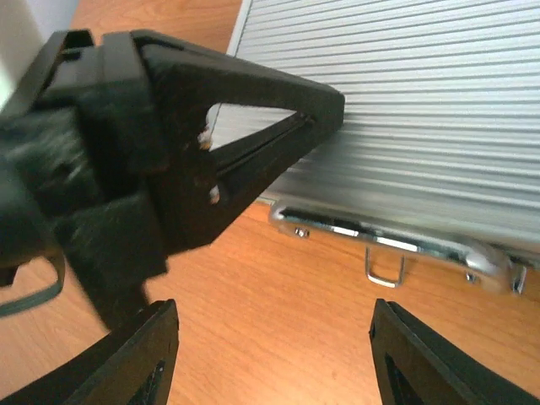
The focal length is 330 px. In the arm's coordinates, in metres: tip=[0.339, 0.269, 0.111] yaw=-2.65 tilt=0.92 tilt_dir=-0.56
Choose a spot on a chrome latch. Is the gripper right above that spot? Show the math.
Chrome latch: pixel (380, 245)
Where the gripper would land: (377, 316)
Gap right in the image: about 0.020 m
Gap up in the image: about 0.027 m
Image right, in the arm's axes = (cos(yaw), sin(yaw)) = (cos(-2.65), sin(-2.65)) = (-0.882, -0.472)
Image up, in the arm's axes = (-sin(yaw), cos(yaw)) = (0.472, -0.882)
Move = gap right * image right + gap up * image up = 0.020 * (-0.882, -0.472) + 0.027 * (0.472, -0.882) = (-0.005, -0.033) m
Target = tip + move = (0.339, 0.269) + (-0.005, -0.033) = (0.334, 0.236) m
Distance to move = sqrt((-0.005)^2 + (-0.033)^2) = 0.033 m
Lined up (within 0.02 m)? 0.033 >= 0.02, so no
